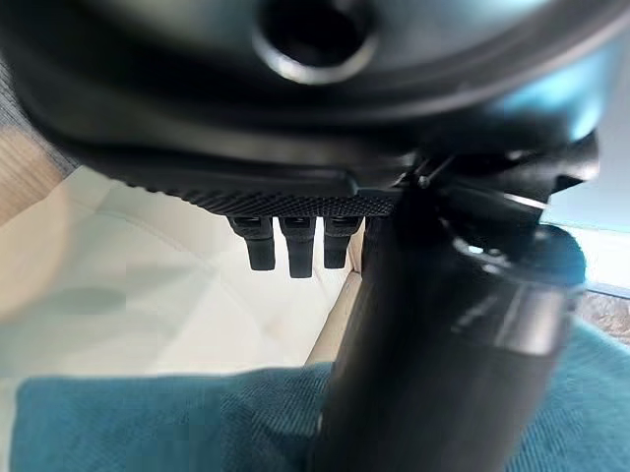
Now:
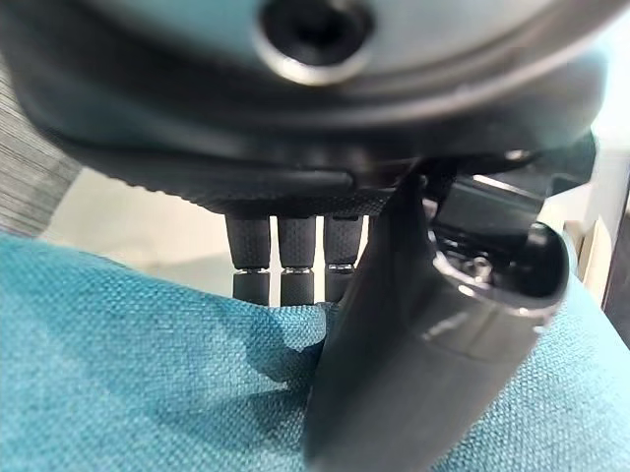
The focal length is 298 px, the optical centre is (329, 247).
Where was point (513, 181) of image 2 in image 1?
moved
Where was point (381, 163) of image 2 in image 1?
on the gripper
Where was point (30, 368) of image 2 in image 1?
out of view
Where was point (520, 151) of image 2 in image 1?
on the gripper
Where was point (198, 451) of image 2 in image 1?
out of view
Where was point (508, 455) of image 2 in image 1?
out of view
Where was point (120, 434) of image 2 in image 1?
out of view
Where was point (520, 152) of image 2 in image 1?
on the gripper
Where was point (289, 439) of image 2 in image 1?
out of view
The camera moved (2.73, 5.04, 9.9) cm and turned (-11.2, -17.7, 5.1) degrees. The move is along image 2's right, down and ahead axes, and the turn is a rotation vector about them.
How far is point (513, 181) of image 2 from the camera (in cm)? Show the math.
In image 1: it moved, so can't triangulate
Depth by eye ≈ 6.5 cm
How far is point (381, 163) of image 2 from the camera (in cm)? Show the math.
In image 1: it moves with the camera, so can't triangulate
Depth by eye ≈ 6.2 cm
